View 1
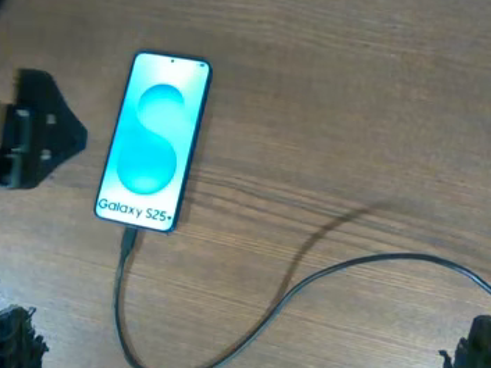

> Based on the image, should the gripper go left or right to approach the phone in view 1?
left
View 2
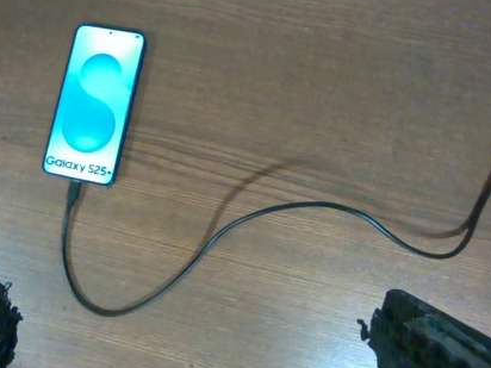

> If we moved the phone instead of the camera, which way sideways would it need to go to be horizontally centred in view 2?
right
